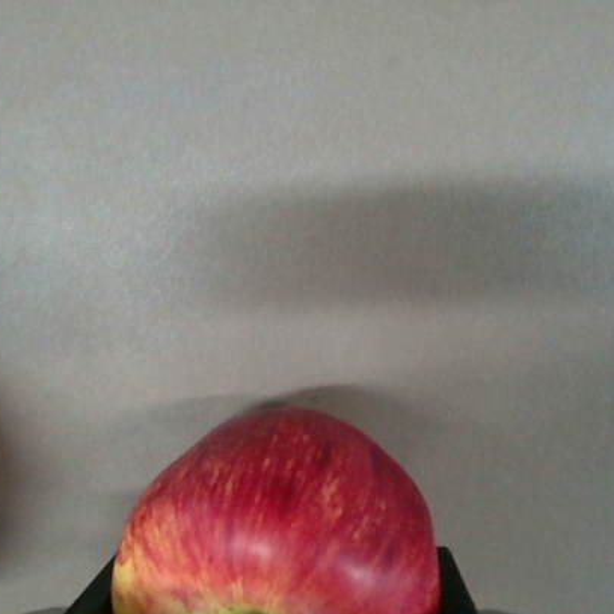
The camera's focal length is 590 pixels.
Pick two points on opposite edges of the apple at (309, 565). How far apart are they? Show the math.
True span ≈ 6.7 cm
Edges: (115, 565), (436, 565)
Apparent span = 436 - 115 = 321 px
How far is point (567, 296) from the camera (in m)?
0.16
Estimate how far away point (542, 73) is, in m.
0.15
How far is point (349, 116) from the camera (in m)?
0.15
